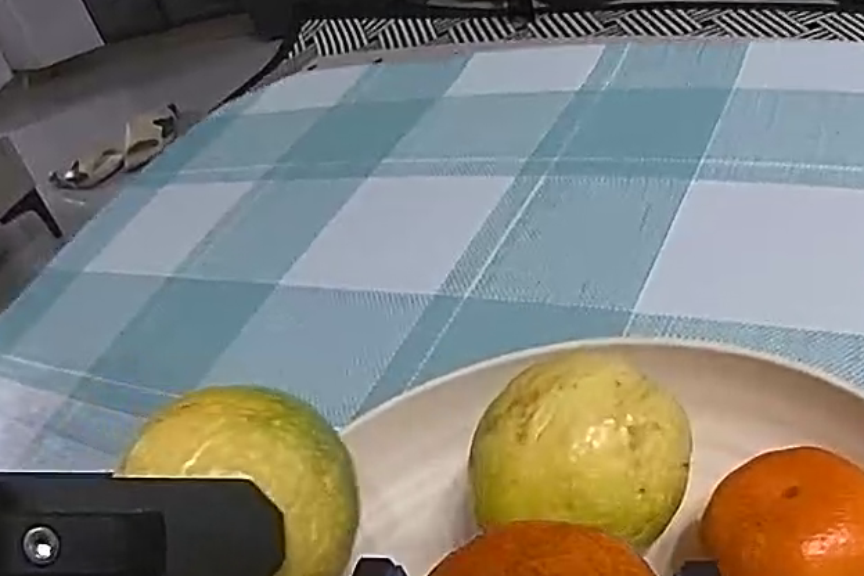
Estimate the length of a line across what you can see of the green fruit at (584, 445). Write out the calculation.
Real size ≈ 4.5 cm
Opposite edges: (476, 430), (690, 460)
Size in pixels = √((690 - 476)² + (460 - 430)²) = 216 px
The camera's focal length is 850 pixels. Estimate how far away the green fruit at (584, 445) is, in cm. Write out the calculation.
Distance = focal length · real size / size in pixels = 850 · 4.5 / 216 = 17.7 cm
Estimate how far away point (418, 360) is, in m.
0.270
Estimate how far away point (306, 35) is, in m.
1.795
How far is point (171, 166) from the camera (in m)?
0.447
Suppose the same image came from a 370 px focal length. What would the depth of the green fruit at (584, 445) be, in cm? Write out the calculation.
Distance = focal length · real size / size in pixels = 370 · 4.5 / 216 = 7.7 cm
